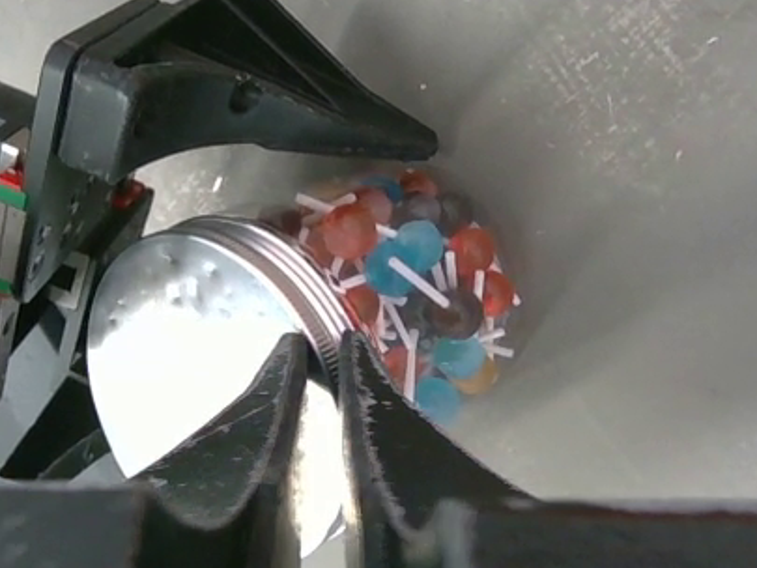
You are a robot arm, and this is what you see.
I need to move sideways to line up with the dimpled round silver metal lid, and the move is 3.0 cm to the left.
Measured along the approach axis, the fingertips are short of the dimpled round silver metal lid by 1.6 cm.
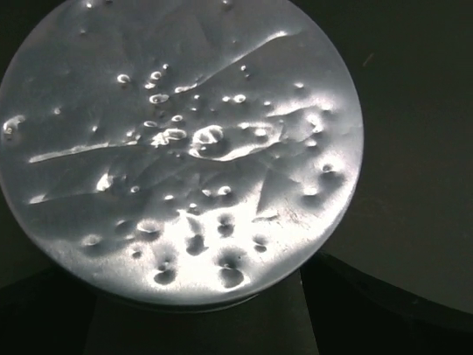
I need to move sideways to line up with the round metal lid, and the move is 0.6 cm to the left.
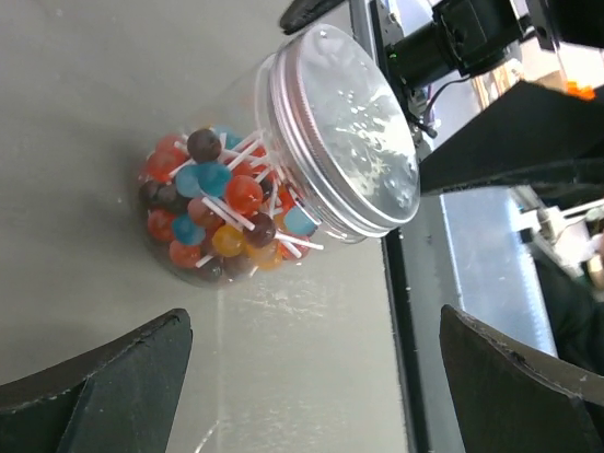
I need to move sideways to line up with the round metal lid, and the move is 1.3 cm to the right.
